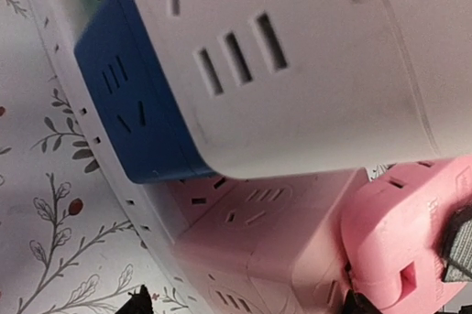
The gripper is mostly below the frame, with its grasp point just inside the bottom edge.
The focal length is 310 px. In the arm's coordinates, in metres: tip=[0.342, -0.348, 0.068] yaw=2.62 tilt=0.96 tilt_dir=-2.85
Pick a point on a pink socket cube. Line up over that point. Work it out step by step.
Pink socket cube: at (258, 250)
Where the gripper would land: (247, 311)
Gap right in the picture: about -0.004 m
Gap up in the picture: about 0.022 m
Picture right, in the arm's axes = (cos(yaw), sin(yaw)) = (cos(2.62), sin(2.62)) = (-0.867, 0.498)
Picture up, in the arm's axes = (-sin(yaw), cos(yaw)) = (-0.498, -0.867)
Move = gap right * picture right + gap up * picture up = -0.004 * (-0.867, 0.498) + 0.022 * (-0.498, -0.867) = (-0.007, -0.021) m
New position = tip + move = (0.342, -0.348) + (-0.007, -0.021) = (0.335, -0.369) m
Length of the move = sqrt((-0.007)^2 + (-0.021)^2) = 0.022 m
Lined up before the move (within 0.02 m)? 0.022 >= 0.02, so no
